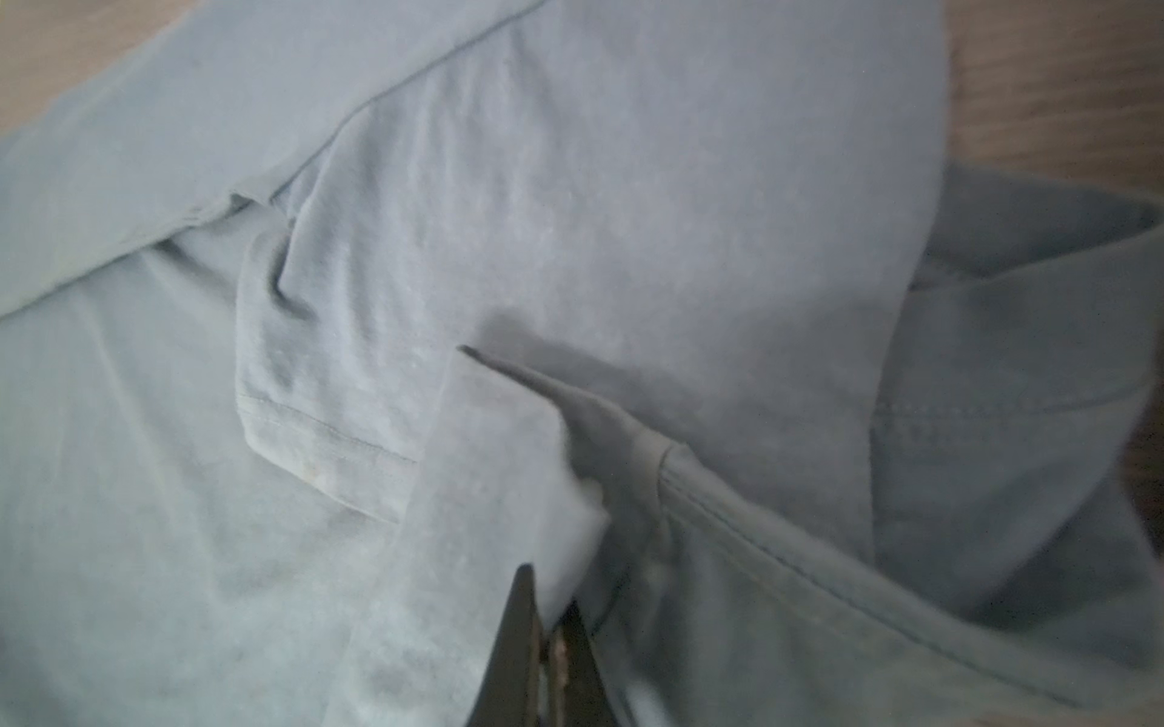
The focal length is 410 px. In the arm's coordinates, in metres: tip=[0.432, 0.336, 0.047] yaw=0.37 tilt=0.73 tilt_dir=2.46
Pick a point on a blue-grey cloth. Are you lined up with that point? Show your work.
Blue-grey cloth: pixel (786, 407)
Where the gripper would land if it went straight down: (587, 569)
Offset right in the picture ~ 0.053 m
Offset up in the picture ~ 0.042 m
Picture right, in the arm's axes = (cos(yaw), sin(yaw)) = (cos(0.37), sin(0.37)) = (0.932, 0.362)
Picture up, in the arm's axes = (-sin(yaw), cos(yaw)) = (-0.362, 0.932)
Move = offset right * picture right + offset up * picture up = 0.053 * (0.932, 0.362) + 0.042 * (-0.362, 0.932) = (0.034, 0.058) m
Goal = tip + move = (0.432, 0.336) + (0.034, 0.058) = (0.466, 0.394) m
Distance to move = sqrt(0.034**2 + 0.058**2) = 0.067 m
Lined up (within 0.02 m)? 0.067 >= 0.02, so no
